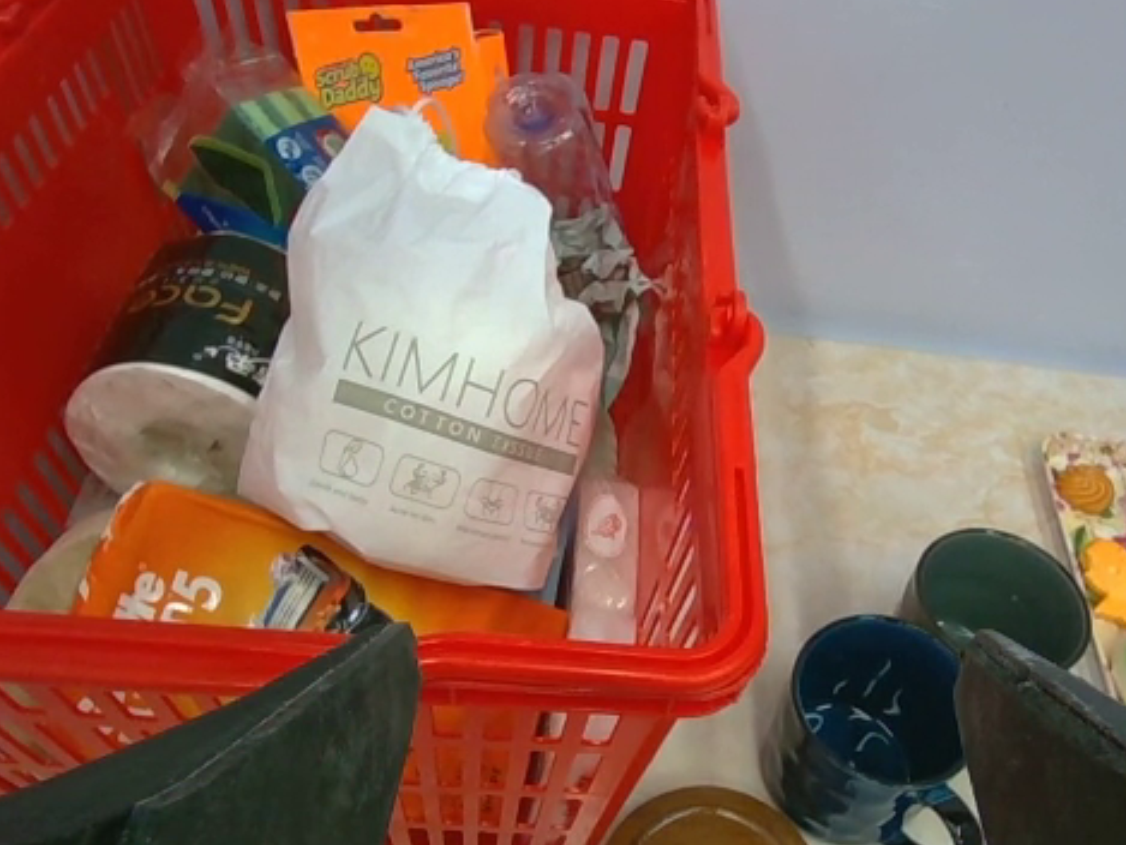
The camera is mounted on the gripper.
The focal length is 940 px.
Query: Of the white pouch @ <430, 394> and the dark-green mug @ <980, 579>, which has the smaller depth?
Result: The white pouch.
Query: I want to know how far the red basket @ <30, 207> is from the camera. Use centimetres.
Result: 40.6 cm.
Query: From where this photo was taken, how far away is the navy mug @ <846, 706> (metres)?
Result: 0.502 m.
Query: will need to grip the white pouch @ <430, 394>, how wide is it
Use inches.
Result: 4.7 in.
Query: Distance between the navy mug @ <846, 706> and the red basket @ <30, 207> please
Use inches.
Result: 17.8 in.
